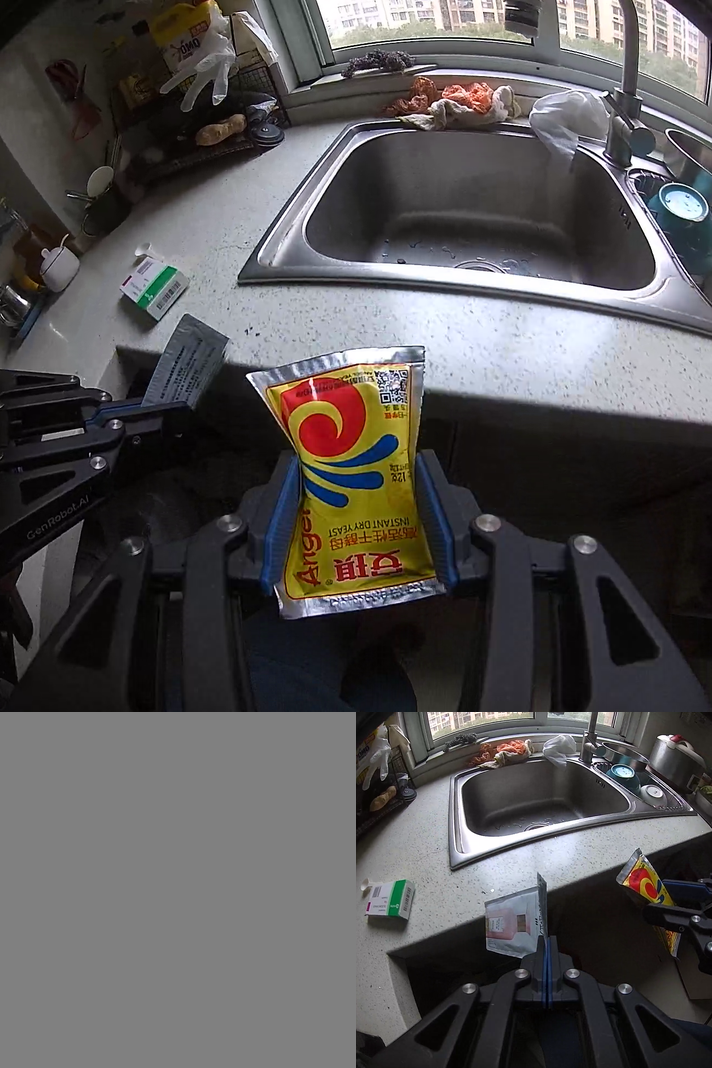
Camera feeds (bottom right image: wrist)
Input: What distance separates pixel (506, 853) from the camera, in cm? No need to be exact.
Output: 24 centimeters
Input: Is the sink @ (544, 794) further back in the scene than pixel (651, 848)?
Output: Yes
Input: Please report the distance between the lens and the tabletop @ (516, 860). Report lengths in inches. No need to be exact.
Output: 9 inches
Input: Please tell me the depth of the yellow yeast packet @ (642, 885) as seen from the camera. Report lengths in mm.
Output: 114 millimeters
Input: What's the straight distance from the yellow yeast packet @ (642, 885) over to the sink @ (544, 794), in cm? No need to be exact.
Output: 58 centimeters
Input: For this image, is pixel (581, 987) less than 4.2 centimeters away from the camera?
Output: No
